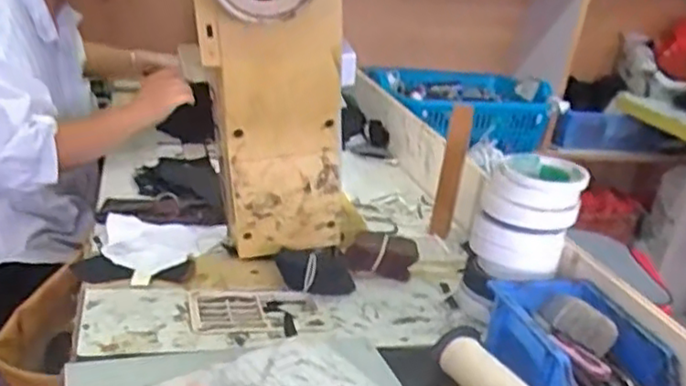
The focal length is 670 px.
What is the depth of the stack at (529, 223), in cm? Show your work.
Edges: (545, 154), (504, 277)
Physical size ≈ 14.7 cm
Apparent size = √((545 - 504)² + (277 - 154)²) = 130 px
Distance = focal length × physical size / apparent size = 670 × 14.7 / 130 = 75.8 cm
